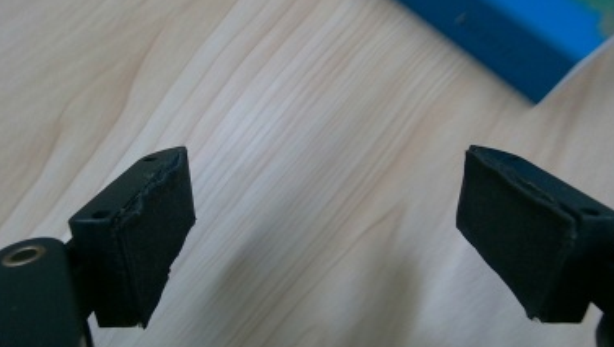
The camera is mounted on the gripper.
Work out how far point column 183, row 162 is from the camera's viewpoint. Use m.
It's about 0.098 metres away.
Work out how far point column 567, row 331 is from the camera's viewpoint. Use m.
It's about 0.110 metres away.
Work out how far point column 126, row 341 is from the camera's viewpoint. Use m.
It's about 0.108 metres away.
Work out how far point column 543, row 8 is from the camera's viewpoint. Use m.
It's about 0.135 metres away.
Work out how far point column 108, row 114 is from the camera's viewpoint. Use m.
It's about 0.144 metres away.
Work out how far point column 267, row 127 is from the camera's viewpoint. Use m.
It's about 0.143 metres away.
